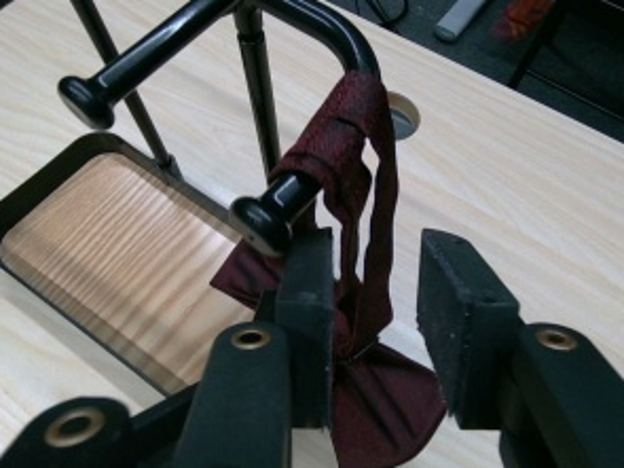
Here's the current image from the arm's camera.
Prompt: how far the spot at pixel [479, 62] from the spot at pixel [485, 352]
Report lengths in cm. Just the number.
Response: 130.1

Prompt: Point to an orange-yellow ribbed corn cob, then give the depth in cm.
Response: Not visible

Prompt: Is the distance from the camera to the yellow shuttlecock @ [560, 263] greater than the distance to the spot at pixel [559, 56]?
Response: Yellow shuttlecock not found

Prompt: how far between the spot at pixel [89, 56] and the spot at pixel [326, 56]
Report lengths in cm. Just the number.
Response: 18.4

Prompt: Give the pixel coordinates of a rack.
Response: [299, 18]

